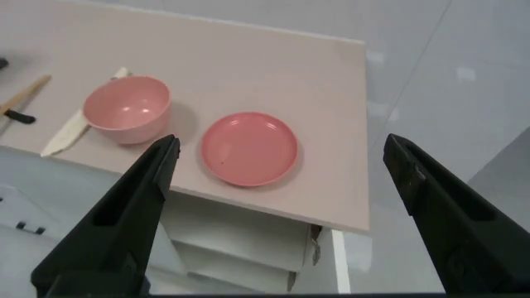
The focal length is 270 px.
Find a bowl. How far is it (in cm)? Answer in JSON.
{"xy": [127, 108], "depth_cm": 52.8}
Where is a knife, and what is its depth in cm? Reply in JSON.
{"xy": [66, 139], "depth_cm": 49.2}
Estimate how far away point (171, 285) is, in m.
1.052
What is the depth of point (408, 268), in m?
1.083
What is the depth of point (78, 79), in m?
0.618
